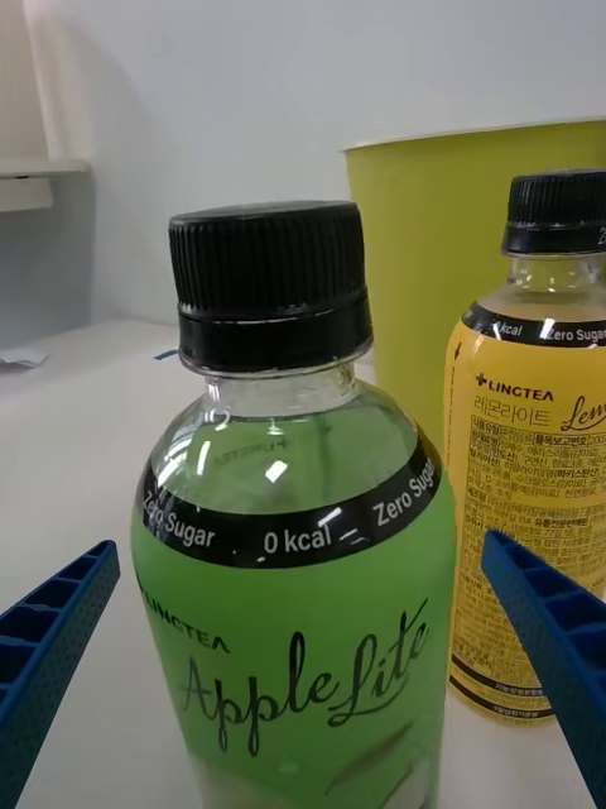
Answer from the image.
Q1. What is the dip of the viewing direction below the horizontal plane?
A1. 25°

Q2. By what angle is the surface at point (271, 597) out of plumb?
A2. 20°

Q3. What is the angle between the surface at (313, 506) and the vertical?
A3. 48°

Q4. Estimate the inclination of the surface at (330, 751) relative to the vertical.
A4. 1°

